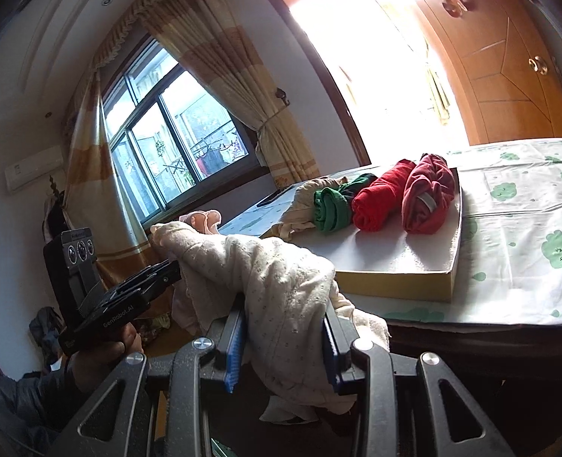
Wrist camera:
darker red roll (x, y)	x=428, y=198
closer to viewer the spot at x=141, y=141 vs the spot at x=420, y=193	spot at x=420, y=193
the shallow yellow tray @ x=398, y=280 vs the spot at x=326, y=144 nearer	shallow yellow tray @ x=398, y=280
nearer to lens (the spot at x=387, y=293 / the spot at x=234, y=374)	spot at x=234, y=374
